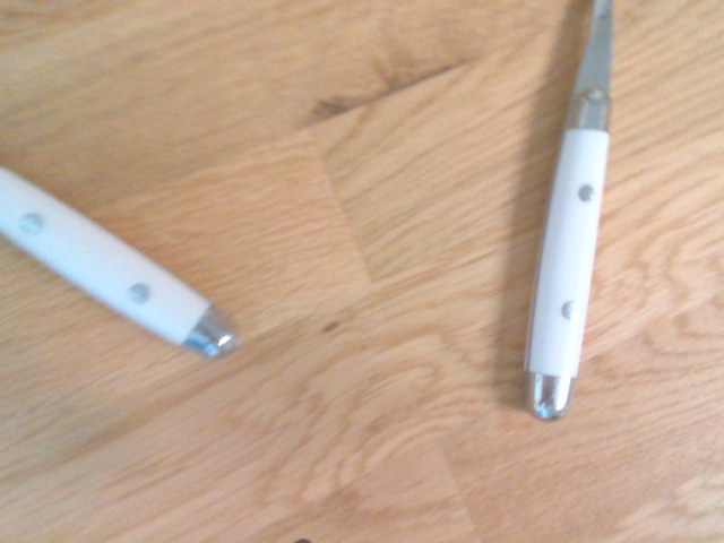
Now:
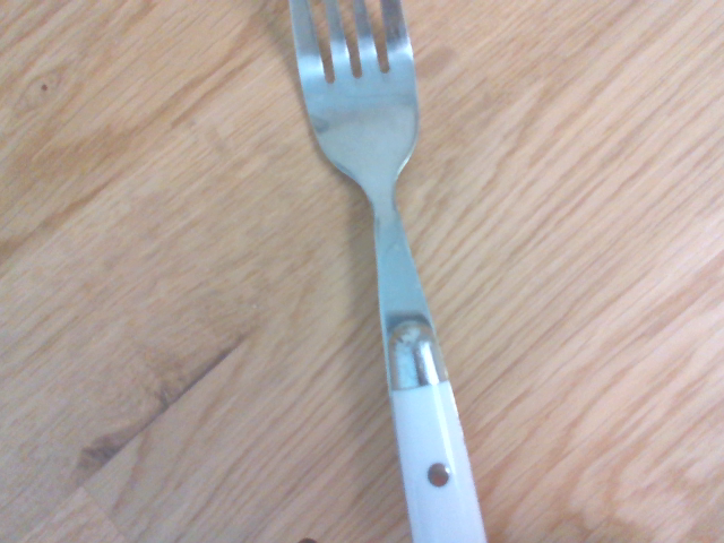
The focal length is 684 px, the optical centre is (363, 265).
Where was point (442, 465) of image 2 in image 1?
[591, 188]
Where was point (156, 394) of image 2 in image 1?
[387, 79]
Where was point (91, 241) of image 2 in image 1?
out of view
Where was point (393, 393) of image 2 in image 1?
[568, 130]
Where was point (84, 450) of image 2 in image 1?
[320, 101]
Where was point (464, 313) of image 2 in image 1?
[622, 103]
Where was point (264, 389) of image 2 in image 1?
[465, 105]
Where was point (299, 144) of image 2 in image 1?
out of view
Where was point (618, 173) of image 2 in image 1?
out of view
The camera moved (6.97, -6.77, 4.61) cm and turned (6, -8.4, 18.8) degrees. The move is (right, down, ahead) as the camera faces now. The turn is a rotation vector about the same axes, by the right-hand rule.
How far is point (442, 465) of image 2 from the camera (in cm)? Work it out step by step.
In image 1: (591, 188)
Lens distortion: small
Without the rotation = (591, 188) rotated by (-6, 8.4, -18.8) degrees = (676, 167)
Parallax in y = 167 - 465 = -298 px
Pixels from centre = 167 - 265 = -98 px
Depth = (focal length · move down - pixels from centre · move ahead) / parallax = (684 · (-6.77) - (-98) · 4.61) / (-298) = (-4630.68 - (-451.78)) / (-298) = -4178.9 / (-298) = 14.0 cm
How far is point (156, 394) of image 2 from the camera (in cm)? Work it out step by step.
In image 1: (387, 79)
Lens distortion: small
Without the rotation = (387, 79) rotated by (-6, 8.4, -18.8) degrees = (436, 137)
Parallax in x = 436 - 156 = 280 px
Pixels from centre = 436 - 363 = 73 px
Depth = (focal length · move right - pixels from centre · move ahead) / parallax = (684 · 6.97 - 73 · 4.61) / 280 = (4767.48 - 336.53) / 280 = 4430.95 / 280 = 15.8 cm
